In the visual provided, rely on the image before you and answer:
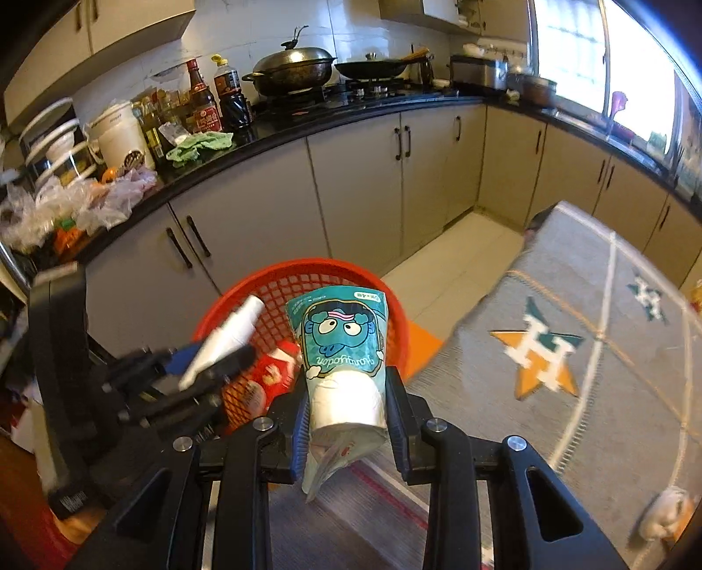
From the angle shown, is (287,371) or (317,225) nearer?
(287,371)

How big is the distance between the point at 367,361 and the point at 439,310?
1096 mm

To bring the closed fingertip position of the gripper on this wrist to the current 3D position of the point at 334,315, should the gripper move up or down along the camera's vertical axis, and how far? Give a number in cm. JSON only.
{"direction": "up", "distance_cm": 3.1}

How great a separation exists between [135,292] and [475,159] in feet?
5.37

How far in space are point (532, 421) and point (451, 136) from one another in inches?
48.92

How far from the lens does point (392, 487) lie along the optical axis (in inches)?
5.65

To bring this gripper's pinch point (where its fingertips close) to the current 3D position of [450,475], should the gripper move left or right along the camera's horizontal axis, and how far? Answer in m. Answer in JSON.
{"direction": "right", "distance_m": 0.025}

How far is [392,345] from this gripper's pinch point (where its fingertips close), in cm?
9.5

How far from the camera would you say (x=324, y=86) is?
2.437 ft

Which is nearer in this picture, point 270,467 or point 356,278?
point 270,467

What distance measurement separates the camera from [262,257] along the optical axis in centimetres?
75.1

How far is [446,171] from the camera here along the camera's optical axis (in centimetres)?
112.5

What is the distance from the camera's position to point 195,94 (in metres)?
0.49

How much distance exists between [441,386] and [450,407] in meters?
0.02

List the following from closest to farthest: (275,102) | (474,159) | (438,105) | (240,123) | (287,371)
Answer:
1. (287,371)
2. (240,123)
3. (275,102)
4. (438,105)
5. (474,159)

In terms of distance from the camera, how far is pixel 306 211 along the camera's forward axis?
30.15 inches

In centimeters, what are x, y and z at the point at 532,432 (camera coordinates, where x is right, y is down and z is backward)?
(14.1, 9.8, -15.0)

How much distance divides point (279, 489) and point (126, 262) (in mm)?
614

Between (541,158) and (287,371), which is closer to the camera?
(287,371)

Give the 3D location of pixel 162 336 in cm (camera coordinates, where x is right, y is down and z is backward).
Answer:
(-53.2, 9.8, -64.2)

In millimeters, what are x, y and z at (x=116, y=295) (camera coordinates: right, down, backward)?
(-572, -17, -484)

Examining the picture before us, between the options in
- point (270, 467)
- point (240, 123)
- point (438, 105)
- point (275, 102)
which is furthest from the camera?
point (438, 105)

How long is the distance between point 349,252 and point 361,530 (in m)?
0.94

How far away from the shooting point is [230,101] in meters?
0.58

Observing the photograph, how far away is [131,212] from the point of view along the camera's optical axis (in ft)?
1.38

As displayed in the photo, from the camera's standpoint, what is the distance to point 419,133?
0.87 metres

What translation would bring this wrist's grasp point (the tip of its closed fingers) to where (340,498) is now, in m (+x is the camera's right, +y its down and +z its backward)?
(-0.005, 0.092, -0.014)
